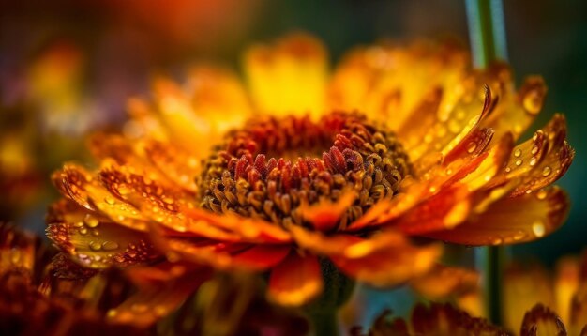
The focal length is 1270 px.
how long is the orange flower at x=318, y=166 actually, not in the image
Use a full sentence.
Along its longest axis, the orange flower at x=318, y=166 measures 61 millimeters.

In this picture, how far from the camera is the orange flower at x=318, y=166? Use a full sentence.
The camera is separated from the orange flower at x=318, y=166 by 151 millimeters.

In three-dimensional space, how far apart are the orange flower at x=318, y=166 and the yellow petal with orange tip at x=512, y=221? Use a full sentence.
distance from the orange flower at x=318, y=166 to the yellow petal with orange tip at x=512, y=221 is roughly 25 millimeters

